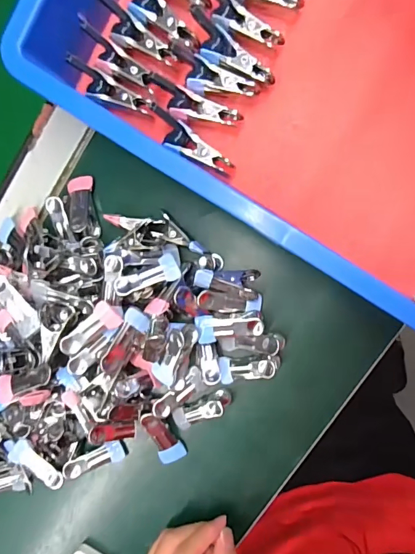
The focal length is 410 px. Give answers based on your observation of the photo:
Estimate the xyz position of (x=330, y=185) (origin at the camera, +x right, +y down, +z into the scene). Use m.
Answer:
(0.094, -0.068, 0.314)

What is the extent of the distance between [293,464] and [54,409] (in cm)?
21.0

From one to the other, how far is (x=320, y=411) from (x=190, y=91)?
271 mm

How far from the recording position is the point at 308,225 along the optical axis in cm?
31.2

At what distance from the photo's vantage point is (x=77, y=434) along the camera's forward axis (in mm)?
358

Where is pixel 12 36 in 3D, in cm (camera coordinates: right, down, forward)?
(-12.2, -15.0, 28.7)

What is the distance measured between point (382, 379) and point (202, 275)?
0.316 meters

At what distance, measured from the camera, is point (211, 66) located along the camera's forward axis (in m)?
0.310

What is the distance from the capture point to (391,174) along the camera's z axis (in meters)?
0.311

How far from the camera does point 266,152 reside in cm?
32.0

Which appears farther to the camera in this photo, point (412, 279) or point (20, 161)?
point (20, 161)

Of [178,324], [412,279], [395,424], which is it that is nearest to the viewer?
[412,279]

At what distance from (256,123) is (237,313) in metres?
0.145

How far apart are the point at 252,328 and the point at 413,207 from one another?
150mm

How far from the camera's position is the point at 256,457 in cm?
34.6

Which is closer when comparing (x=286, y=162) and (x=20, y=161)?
(x=286, y=162)

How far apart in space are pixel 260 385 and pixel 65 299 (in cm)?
17.6

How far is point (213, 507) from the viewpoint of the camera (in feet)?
1.139

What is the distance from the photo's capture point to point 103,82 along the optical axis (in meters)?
0.325

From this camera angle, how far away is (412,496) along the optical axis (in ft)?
1.474

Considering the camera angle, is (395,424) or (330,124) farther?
(395,424)

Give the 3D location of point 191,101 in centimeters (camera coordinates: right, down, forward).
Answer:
(-1.0, -12.5, 31.7)

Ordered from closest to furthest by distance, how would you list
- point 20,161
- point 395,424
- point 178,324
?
point 178,324, point 20,161, point 395,424
